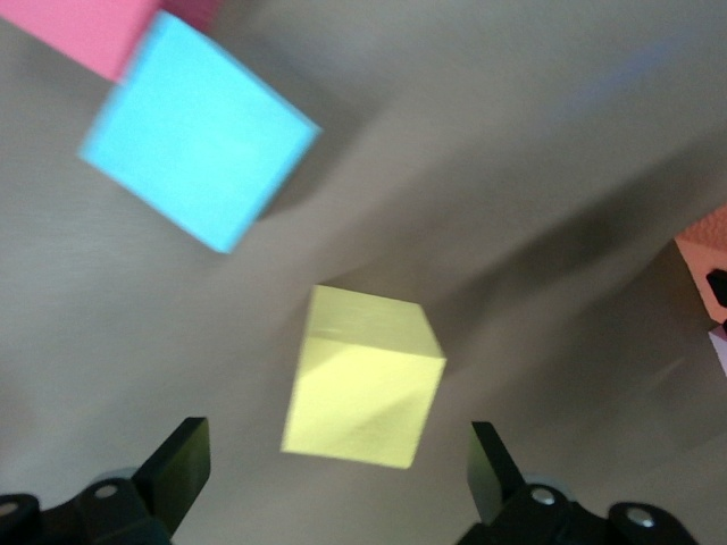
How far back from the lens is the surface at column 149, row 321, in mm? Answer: 241 mm from the camera.
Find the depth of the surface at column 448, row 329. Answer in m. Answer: Approximately 0.253 m.
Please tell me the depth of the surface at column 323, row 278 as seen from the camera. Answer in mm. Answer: Estimated at 238 mm.
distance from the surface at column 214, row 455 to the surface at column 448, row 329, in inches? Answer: Approximately 6.5 in.
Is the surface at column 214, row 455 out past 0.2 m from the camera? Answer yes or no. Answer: yes
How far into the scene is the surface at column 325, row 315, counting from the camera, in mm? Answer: The camera is 205 mm from the surface at column 325, row 315.
